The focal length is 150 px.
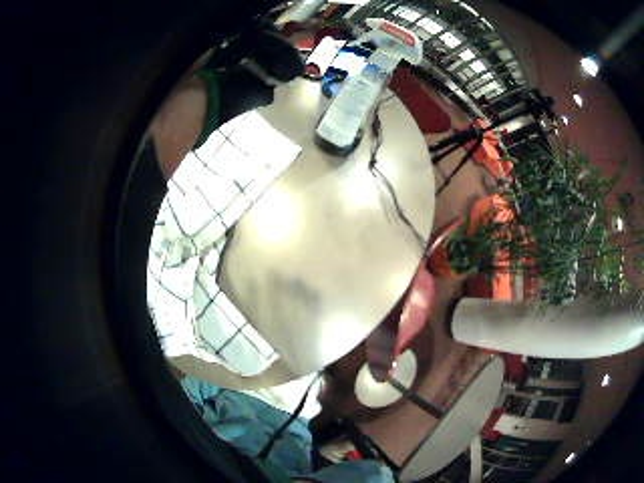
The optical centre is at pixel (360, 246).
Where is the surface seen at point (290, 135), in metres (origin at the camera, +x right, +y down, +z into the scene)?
(-0.128, -0.205, 0.224)

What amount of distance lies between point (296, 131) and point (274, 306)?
0.307 meters

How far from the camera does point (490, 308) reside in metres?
1.018

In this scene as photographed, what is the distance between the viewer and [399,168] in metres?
0.315

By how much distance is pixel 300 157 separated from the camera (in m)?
0.228

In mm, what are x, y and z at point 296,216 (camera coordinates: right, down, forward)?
(-98, -47, 222)

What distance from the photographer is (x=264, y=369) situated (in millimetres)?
174

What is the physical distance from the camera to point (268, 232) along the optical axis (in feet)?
0.661

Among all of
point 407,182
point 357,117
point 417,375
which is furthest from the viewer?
point 417,375

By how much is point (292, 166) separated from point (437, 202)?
1611mm

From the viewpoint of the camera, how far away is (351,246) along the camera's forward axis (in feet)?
0.820

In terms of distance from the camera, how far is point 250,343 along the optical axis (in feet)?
0.565

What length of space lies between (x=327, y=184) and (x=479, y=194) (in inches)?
103.54

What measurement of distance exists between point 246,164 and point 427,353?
1976 mm

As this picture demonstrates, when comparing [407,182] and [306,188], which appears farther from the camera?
[407,182]

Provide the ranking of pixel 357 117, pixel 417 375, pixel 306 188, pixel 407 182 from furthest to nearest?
pixel 417 375
pixel 407 182
pixel 306 188
pixel 357 117

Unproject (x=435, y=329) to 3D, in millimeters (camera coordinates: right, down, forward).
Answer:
(801, 875, 1390)

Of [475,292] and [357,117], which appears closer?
[357,117]

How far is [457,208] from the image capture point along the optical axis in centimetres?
160.5

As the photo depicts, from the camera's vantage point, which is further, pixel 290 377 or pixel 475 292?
pixel 475 292

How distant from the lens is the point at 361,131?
216 millimetres

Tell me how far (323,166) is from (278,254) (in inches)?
6.55

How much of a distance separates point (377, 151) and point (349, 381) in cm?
153.7
